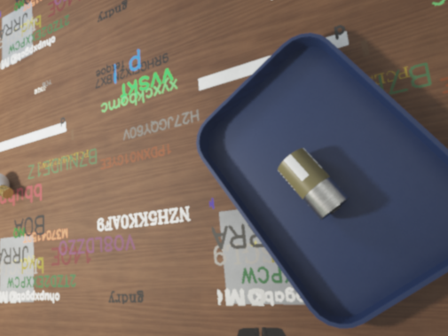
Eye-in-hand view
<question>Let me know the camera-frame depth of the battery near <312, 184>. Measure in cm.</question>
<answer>21.5</answer>
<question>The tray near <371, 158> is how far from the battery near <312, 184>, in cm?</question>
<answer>5.1</answer>
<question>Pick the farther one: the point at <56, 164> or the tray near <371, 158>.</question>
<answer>point at <56, 164></answer>
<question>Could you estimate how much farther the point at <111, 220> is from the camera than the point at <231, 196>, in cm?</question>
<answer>7.5</answer>
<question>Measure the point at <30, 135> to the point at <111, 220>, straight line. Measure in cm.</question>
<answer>18.0</answer>
